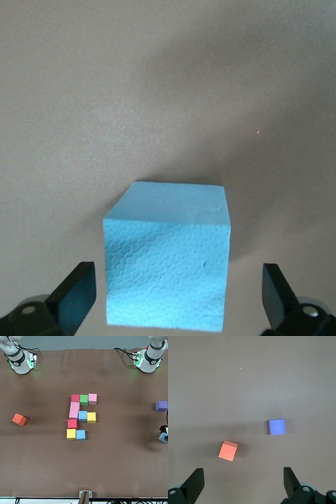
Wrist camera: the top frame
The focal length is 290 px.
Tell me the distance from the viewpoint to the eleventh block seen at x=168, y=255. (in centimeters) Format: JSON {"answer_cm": 13.5}
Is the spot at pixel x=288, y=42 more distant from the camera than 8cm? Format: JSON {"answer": true}
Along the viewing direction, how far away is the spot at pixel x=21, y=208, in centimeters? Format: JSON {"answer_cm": 20.6}
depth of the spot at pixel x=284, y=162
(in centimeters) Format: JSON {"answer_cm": 17.7}
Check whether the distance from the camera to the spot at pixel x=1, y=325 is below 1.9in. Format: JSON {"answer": false}
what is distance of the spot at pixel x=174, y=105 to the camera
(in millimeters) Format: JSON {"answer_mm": 177}
